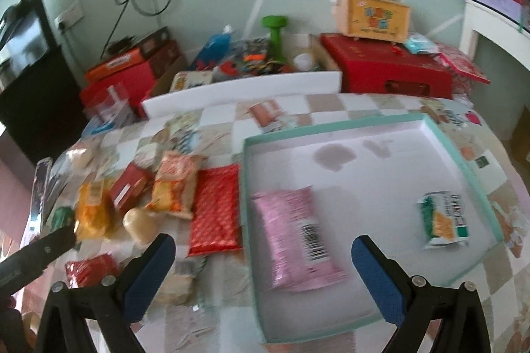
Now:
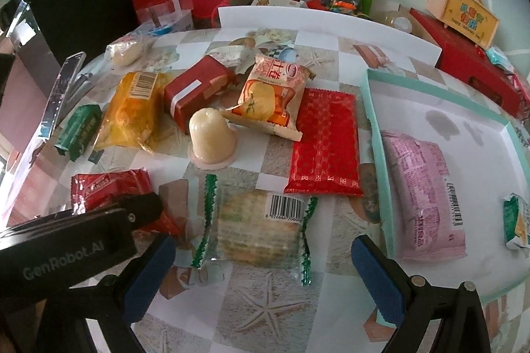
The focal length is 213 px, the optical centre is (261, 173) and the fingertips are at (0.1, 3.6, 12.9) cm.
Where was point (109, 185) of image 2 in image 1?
[86, 267]
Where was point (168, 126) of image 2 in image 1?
[118, 219]
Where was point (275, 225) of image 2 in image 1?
[178, 279]
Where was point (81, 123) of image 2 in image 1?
[61, 221]
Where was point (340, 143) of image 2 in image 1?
[222, 213]
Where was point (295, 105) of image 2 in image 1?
[190, 190]
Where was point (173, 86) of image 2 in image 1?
[114, 190]
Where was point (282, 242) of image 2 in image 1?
[183, 289]
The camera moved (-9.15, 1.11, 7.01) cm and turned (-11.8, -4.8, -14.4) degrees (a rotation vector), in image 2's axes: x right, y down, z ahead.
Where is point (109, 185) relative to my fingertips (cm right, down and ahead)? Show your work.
Same point in image 1: (86, 267)
Lens distortion: too large to triangulate
Depth ≈ 11.4 cm
Right of the camera ≈ -9.9 cm
Down from the camera ≈ 0.8 cm
Offset = (right, down, depth) − fingertips = (-9.9, 0.8, 11.4) − (0.1, 3.6, 12.9) = (-10.0, -2.8, -1.5) cm
Would closing now pinch that exact spot? no
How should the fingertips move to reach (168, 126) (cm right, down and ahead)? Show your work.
Same point in image 1: (118, 219)
Lens distortion: too large to triangulate
Depth ≈ 19.8 cm
Right of the camera ≈ -9.4 cm
Down from the camera ≈ -4.8 cm
Offset = (right, down, depth) − fingertips = (-9.4, -4.8, 19.8) − (0.1, 3.6, 12.9) = (-9.5, -8.4, 6.9) cm
Would closing now pinch that exact spot? no
